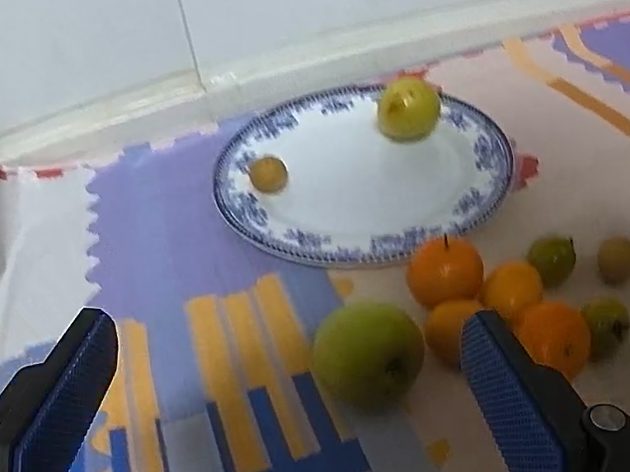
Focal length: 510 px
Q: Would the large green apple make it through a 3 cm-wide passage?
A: nope
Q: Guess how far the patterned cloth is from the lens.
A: 33.9 cm
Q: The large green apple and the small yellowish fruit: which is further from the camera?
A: the small yellowish fruit
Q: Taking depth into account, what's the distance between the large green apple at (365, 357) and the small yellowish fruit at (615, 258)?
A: 15.7 cm
